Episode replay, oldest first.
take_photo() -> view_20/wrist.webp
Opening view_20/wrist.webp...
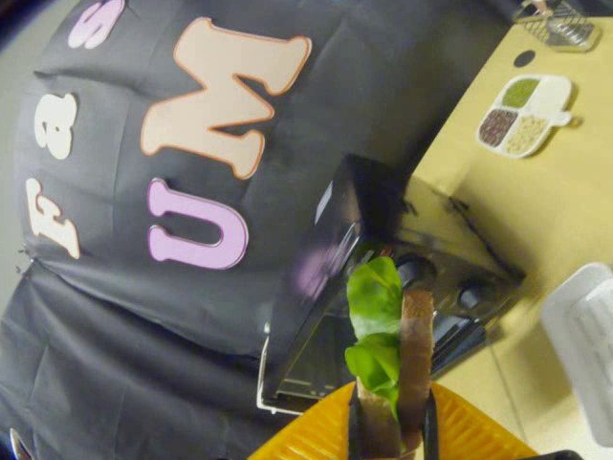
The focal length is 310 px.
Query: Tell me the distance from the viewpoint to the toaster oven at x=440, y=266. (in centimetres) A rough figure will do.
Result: 23 cm.
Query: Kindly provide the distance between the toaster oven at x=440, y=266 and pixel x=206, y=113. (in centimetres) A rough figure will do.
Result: 64 cm.
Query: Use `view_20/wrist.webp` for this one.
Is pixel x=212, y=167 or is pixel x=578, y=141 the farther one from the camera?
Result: Pixel x=212, y=167.
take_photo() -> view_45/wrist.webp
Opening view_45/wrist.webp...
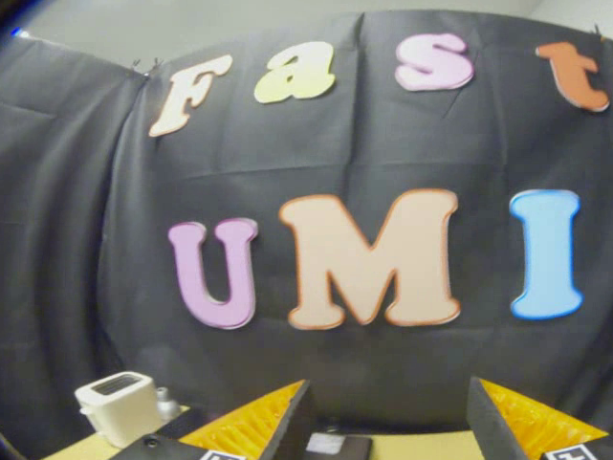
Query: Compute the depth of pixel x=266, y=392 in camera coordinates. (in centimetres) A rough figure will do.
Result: 72 cm.
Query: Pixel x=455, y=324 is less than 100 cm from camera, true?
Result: Yes.
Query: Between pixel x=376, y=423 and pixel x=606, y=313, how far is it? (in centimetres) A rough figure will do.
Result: 66 cm.
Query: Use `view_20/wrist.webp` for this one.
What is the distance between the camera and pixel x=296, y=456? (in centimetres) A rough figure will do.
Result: 7 cm.
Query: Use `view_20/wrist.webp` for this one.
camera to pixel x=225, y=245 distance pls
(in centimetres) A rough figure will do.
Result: 87 cm.
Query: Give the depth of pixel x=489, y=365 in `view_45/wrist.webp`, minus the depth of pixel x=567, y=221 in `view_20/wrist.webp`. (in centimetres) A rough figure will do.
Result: 31 cm.
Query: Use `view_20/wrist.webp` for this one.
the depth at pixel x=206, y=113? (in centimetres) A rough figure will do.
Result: 65 cm.
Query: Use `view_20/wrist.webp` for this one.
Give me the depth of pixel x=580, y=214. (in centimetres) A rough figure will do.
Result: 22 cm.
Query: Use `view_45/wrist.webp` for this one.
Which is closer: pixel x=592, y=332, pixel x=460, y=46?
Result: Pixel x=592, y=332.
